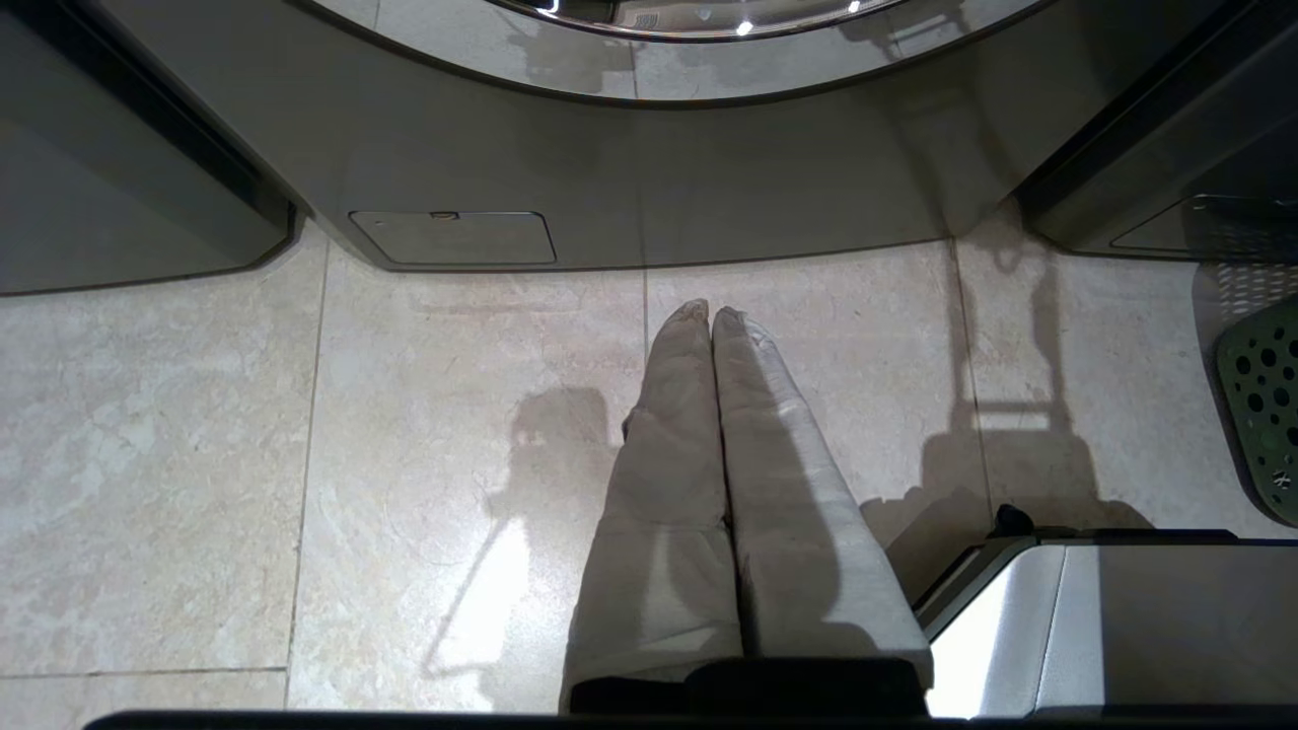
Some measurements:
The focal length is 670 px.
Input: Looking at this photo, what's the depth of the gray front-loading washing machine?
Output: 44.0 cm
